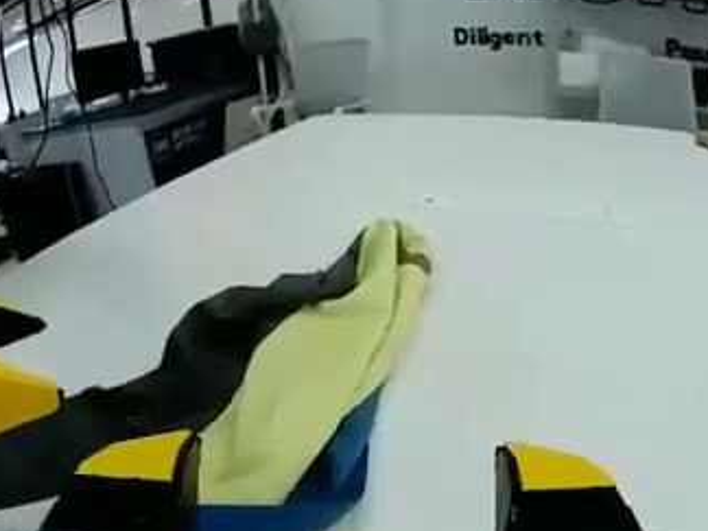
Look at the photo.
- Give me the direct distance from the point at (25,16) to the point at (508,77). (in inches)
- It's about 222.3 in.
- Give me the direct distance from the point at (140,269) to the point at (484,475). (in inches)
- It's about 16.3 in.
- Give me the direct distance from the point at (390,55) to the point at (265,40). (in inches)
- It's about 29.0 in.
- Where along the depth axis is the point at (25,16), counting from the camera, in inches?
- Maybe 160.0 in.
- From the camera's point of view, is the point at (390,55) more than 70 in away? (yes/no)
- Yes
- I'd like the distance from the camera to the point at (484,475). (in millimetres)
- 228 mm from the camera.
